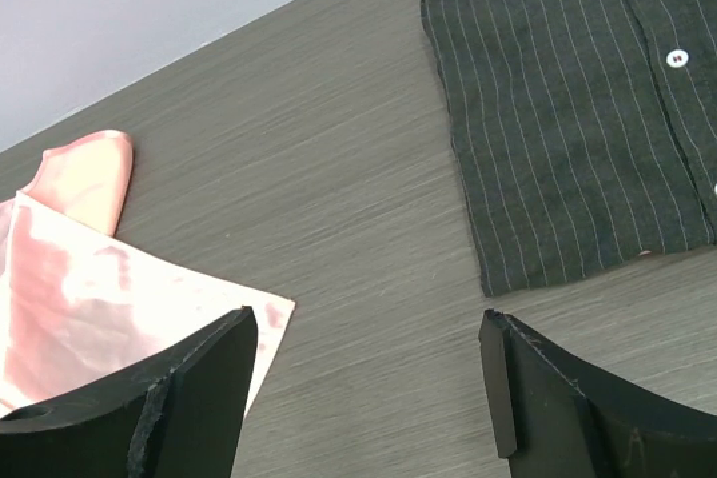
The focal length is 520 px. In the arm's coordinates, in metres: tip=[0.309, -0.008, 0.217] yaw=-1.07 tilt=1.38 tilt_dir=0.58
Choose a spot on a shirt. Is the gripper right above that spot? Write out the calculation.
Shirt: pixel (617, 106)
Spot straight below the gripper: (498, 440)
Gap right in the picture ≈ 0.104 m
Gap up in the picture ≈ 0.186 m
Picture right, in the arm's axes = (cos(yaw), sin(yaw)) = (cos(-1.07), sin(-1.07)) = (0.480, -0.877)
Picture up, in the arm's axes = (-sin(yaw), cos(yaw)) = (0.877, 0.480)
Move = gap right × picture right + gap up × picture up = 0.104 × (0.480, -0.877) + 0.186 × (0.877, 0.480) = (0.213, -0.002) m
New position = tip + move = (0.309, -0.008) + (0.213, -0.002) = (0.522, -0.010) m
Distance to move = √(0.213² + (-0.002)²) = 0.213 m
Lined up (within 0.02 m)? 0.213 ≥ 0.02, so no
